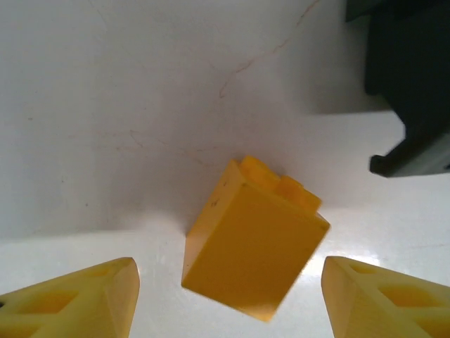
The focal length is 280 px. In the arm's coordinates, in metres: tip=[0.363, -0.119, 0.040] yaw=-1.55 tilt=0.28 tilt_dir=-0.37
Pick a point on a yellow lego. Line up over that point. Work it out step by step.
Yellow lego: at (253, 243)
Going straight down, the gripper lands at: (229, 271)
Offset right in the image ≈ 0.006 m
Offset up in the image ≈ 0.015 m
Image right, in the arm's axes = (cos(yaw), sin(yaw)) = (cos(-1.55), sin(-1.55)) = (0.021, -1.000)
Image up, in the arm's axes = (-sin(yaw), cos(yaw)) = (1.000, 0.021)
Move = offset right · image right + offset up · image up = 0.006 · (0.021, -1.000) + 0.015 · (1.000, 0.021) = (0.015, -0.006) m
Goal = tip + move = (0.363, -0.119) + (0.015, -0.006) = (0.378, -0.125) m
Distance to move = √(0.015² + (-0.006)²) = 0.016 m
Lined up before the move (within 0.02 m)? 0.016 < 0.02, so yes
